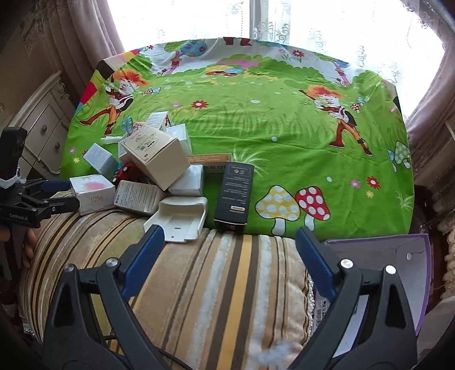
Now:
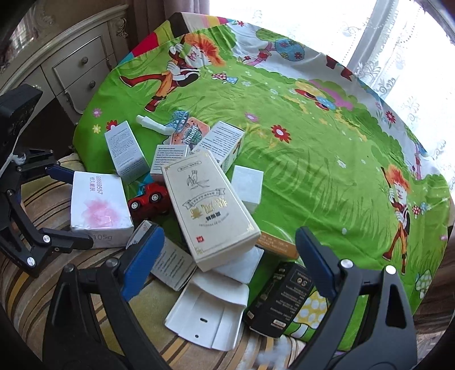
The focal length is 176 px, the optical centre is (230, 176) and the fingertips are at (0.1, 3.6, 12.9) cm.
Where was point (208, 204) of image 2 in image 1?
[148, 141]
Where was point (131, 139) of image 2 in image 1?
[101, 150]
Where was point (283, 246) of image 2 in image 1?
[215, 157]
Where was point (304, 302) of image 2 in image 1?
[250, 185]
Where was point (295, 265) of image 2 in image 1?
[228, 162]
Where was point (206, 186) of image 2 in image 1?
[146, 136]
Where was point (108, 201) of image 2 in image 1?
[96, 181]
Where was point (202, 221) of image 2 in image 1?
[146, 149]
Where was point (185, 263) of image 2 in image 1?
[150, 190]
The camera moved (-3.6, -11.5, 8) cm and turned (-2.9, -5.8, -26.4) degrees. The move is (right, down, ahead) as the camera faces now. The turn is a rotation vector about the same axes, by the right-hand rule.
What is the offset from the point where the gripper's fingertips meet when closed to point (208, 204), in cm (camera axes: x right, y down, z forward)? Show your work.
In image 1: (148, 141)
Lens distortion: too large to triangulate
Estimated depth ≈ 13.2 cm
Right of the camera = (x - centre x) · depth / focal length = (208 - 230) · 13.2 / 176 = -1.6 cm
Down from the camera = (y - centre y) · depth / focal length = (204 - 176) · 13.2 / 176 = 2.1 cm
Offset = (right, down, depth) - fingertips = (-1.6, 2.1, 13.2) - (0.1, 3.6, 12.9) = (-1.7, -1.5, 0.3) cm
Would closing now pinch that exact spot? maybe
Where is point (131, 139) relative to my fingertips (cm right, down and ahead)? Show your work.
In image 1: (101, 150)
Lens distortion: too large to triangulate
Estimated depth ≈ 20.7 cm
Right of the camera ≈ -13.4 cm
Down from the camera ≈ -5.0 cm
Offset = (right, down, depth) - fingertips = (-13.4, -5.0, 20.7) - (0.1, 3.6, 12.9) = (-13.5, -8.6, 7.8) cm
Would closing now pinch that exact spot? no
